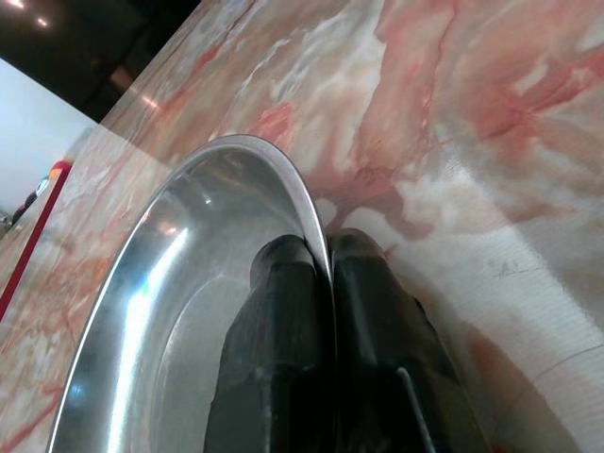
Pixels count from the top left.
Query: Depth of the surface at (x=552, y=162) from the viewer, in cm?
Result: 11.5
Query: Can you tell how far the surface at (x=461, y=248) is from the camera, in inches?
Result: 4.8
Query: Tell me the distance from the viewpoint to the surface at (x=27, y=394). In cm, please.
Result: 33.2
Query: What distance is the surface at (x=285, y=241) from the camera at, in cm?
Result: 9.1
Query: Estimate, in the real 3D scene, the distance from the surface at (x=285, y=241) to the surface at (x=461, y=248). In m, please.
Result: 0.064
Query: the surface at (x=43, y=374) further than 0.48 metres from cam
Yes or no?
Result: no
